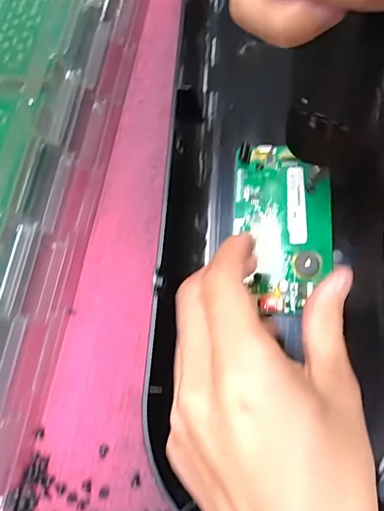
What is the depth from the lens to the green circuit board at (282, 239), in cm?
25.9
